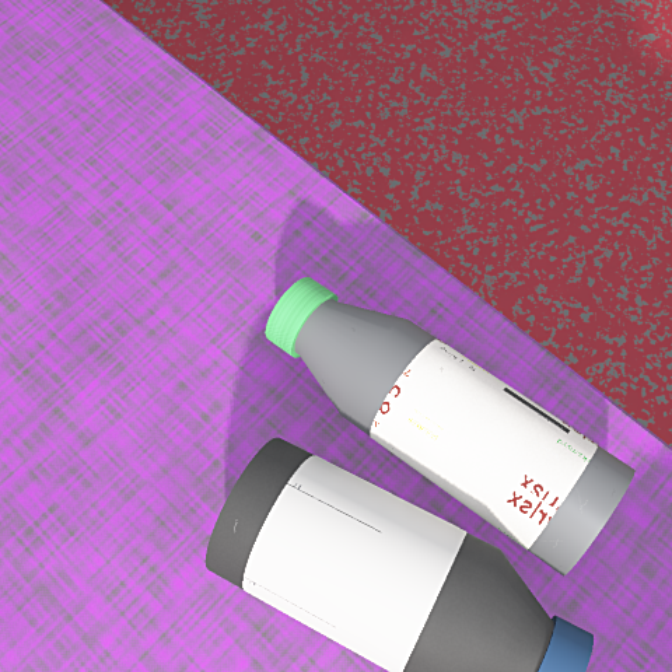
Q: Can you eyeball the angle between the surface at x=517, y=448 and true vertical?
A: 86 deg
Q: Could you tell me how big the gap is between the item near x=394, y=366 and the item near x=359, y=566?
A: 0.7 centimetres
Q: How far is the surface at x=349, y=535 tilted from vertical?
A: 83 deg
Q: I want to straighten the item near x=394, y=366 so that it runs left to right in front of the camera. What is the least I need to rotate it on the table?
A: 38 deg
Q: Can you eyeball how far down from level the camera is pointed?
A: 66 deg
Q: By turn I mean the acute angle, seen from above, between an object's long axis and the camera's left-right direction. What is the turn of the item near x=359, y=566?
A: 28 deg
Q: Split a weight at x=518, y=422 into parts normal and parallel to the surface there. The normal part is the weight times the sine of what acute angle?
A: 72 deg
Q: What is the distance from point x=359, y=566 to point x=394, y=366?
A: 7.2 centimetres
